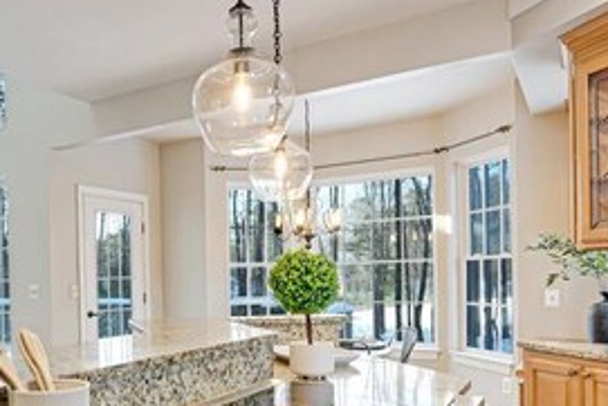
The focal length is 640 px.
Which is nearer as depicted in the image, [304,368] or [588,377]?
[304,368]

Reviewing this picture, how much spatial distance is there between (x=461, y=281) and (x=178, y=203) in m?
2.74

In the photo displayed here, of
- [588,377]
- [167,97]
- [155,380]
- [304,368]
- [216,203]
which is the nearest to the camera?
[155,380]

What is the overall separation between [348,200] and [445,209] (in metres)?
0.92

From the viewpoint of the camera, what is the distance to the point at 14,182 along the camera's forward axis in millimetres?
5462

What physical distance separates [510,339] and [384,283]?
1261mm

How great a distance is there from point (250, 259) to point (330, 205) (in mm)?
957

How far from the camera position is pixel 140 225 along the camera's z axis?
20.7 feet

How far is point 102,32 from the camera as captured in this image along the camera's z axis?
366cm

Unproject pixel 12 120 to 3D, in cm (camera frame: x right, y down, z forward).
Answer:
(-263, -78, 549)

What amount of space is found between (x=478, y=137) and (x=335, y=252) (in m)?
1.66

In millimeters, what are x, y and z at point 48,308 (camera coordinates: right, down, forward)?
(-2226, 907, 5201)

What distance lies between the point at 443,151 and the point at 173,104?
251cm

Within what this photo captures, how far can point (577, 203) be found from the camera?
3.54m

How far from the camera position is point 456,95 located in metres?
5.56

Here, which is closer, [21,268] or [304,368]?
[304,368]

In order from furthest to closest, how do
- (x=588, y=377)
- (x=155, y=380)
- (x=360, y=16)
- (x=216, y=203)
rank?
(x=216, y=203), (x=360, y=16), (x=588, y=377), (x=155, y=380)

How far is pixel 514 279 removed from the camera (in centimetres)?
472

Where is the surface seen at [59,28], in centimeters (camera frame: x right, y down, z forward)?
(-139, -100, 355)

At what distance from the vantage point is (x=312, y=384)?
214 cm

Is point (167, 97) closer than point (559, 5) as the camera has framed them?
No

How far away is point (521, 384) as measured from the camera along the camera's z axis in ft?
11.8

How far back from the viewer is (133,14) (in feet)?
11.4
